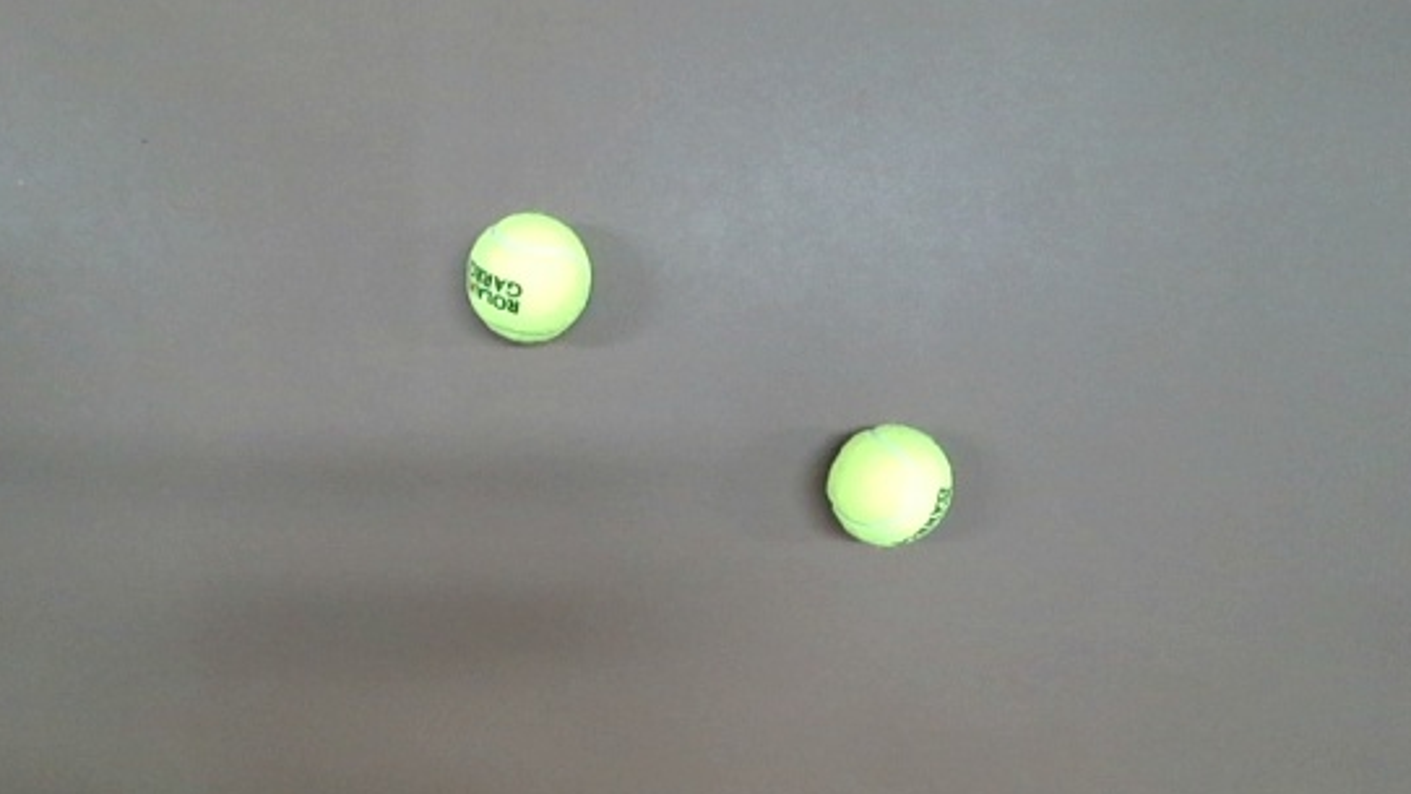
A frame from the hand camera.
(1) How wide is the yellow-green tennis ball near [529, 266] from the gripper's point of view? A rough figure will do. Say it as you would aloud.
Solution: Six centimetres
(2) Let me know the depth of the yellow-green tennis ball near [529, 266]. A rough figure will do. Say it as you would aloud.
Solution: Fifty-two centimetres
